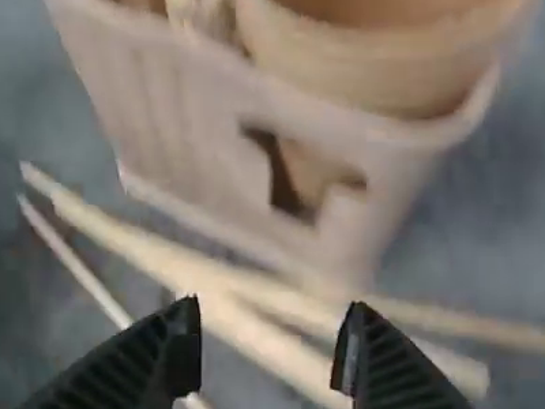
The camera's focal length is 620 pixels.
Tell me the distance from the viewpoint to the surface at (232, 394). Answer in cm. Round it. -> 28
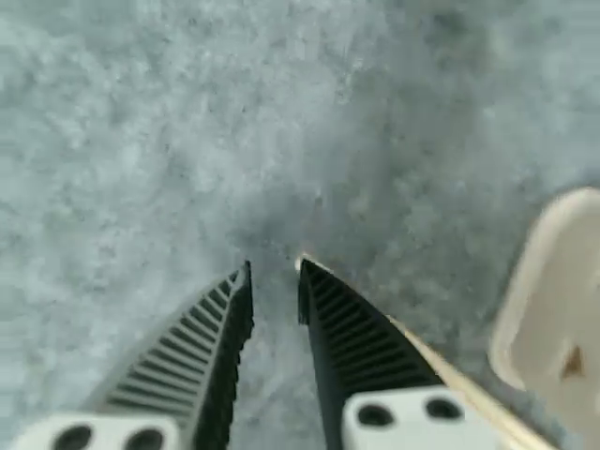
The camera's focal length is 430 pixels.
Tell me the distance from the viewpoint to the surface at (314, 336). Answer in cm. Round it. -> 10
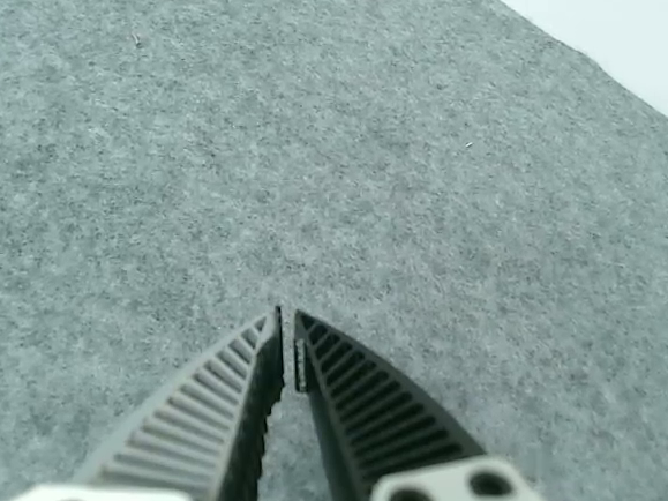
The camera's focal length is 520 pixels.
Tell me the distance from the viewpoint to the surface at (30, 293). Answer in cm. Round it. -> 18
